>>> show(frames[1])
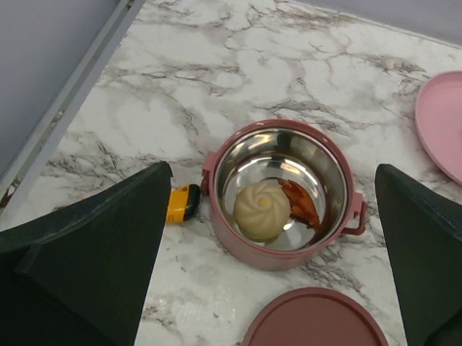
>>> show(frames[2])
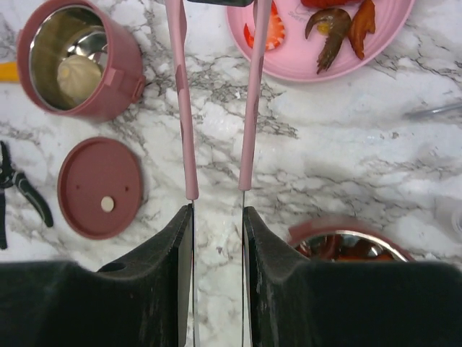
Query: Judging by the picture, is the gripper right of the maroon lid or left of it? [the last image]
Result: right
